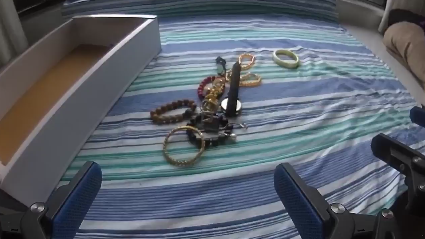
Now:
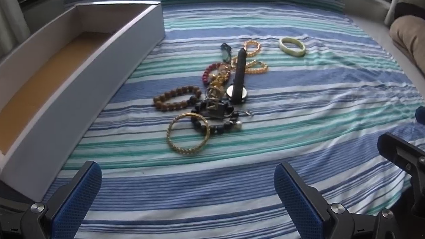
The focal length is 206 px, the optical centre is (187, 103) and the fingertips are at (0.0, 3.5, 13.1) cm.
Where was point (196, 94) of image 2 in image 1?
[192, 107]
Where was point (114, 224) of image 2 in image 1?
[112, 233]
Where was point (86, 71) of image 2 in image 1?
[85, 85]
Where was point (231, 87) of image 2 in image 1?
[226, 100]
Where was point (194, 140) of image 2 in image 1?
[189, 153]
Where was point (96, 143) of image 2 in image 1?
[94, 155]
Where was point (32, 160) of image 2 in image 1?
[33, 171]
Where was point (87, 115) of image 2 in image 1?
[85, 127]
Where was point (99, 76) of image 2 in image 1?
[97, 89]
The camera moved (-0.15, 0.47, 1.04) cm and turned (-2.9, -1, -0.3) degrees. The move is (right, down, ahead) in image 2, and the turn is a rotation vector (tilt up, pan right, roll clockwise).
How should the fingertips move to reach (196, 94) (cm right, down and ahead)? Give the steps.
Same point in image 1: (192, 107)
Lens distortion: small
With the camera's turn undone = (192, 107) rotated by (2.9, 1, 0.3) degrees = (196, 97)
Parallax in y = 97 - 94 = 3 px, too small to triangulate
Depth ≈ 36.2 cm
Right of the camera = (x - centre x) · depth / focal length = (196 - 187) · 36.2 / 206 = 1.6 cm
Down from the camera = (y - centre y) · depth / focal length = (94 - 103) · 36.2 / 206 = -1.6 cm
From the fingertips = (right, down, depth) - fingertips = (1.6, -1.6, 36.2) - (0.0, 3.5, 13.1) = (1.6, -5.1, 23.1) cm
Would the fingertips close on that exact spot? no
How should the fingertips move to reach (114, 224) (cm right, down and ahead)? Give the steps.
Same point in image 1: (112, 233)
Lens distortion: too large to triangulate
Depth ≈ 22.1 cm
Right of the camera ≈ -9.5 cm
Down from the camera ≈ 15.7 cm
From the fingertips = (right, down, depth) - fingertips = (-9.5, 15.7, 22.1) - (0.0, 3.5, 13.1) = (-9.5, 12.2, 9.0) cm
Would the fingertips close on that exact spot? no
